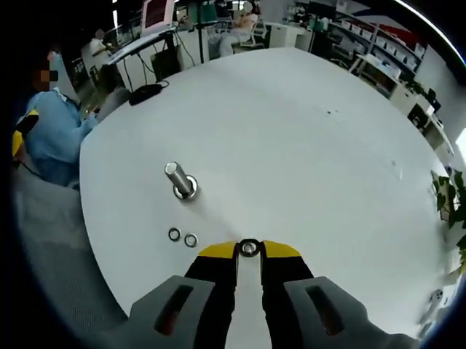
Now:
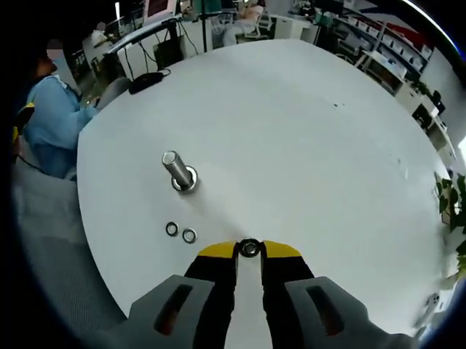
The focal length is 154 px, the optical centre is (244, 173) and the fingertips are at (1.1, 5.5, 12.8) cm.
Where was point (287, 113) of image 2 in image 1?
[283, 122]
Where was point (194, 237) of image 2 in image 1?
[195, 242]
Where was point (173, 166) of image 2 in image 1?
[175, 175]
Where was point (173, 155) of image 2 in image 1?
[175, 166]
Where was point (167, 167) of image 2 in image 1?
[169, 176]
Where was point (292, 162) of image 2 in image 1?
[287, 169]
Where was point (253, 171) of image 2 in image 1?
[250, 178]
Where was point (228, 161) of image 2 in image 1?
[226, 169]
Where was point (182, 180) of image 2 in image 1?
[183, 189]
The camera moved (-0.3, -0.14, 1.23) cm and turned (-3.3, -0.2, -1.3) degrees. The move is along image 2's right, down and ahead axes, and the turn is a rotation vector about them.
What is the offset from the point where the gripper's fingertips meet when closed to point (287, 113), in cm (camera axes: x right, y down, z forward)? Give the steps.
Same point in image 1: (283, 122)
Lens distortion: small
With the camera's turn undone = (283, 122) rotated by (3.3, 0.2, 1.3) degrees = (286, 113)
Disparity in x = 286 - 287 = -1 px, too small to triangulate
Depth: about 26.8 cm
Right of the camera: about 8.3 cm
Down from the camera: about -11.3 cm
From the fingertips = (right, down, depth) - fingertips = (8.3, -11.3, 26.8) - (1.1, 5.5, 12.8) = (7.2, -16.8, 14.0) cm
If I closed now, would that point be between the fingertips? no
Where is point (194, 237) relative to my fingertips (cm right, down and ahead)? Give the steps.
Same point in image 1: (195, 242)
Lens distortion: too large to triangulate
Depth: about 16.7 cm
Right of the camera: about -6.0 cm
Down from the camera: about 7.8 cm
From the fingertips = (right, down, depth) - fingertips = (-6.0, 7.8, 16.7) - (1.1, 5.5, 12.8) = (-7.1, 2.3, 3.9) cm
If I closed now, would that point be between the fingertips? no
